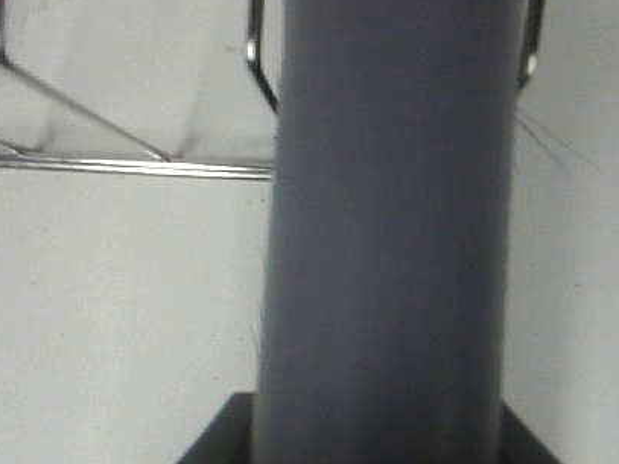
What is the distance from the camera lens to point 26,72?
22.6cm

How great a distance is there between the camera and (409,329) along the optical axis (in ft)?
0.273

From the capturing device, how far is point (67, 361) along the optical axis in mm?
229

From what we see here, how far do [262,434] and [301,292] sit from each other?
21mm

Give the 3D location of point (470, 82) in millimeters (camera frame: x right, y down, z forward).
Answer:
(18, -17, 86)

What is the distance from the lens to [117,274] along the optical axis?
0.742ft

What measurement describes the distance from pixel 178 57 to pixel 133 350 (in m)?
0.086

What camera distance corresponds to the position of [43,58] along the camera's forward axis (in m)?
0.225

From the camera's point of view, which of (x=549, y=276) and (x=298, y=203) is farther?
(x=549, y=276)

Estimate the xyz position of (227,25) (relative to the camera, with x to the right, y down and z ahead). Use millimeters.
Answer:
(-23, -59, 220)

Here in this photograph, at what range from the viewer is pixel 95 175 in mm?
226

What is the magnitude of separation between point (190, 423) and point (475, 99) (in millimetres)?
167

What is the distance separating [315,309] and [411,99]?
2.6 cm

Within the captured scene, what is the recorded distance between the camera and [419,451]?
0.274ft

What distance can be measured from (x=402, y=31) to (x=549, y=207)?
0.144 meters

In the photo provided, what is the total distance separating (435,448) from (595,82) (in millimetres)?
159

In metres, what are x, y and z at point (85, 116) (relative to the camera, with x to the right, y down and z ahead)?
(-0.064, -0.033, 0.225)

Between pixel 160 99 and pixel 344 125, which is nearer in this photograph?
pixel 344 125

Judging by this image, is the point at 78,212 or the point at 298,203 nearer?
the point at 298,203

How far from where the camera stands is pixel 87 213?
0.226 meters

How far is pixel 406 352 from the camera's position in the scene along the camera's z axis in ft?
0.273
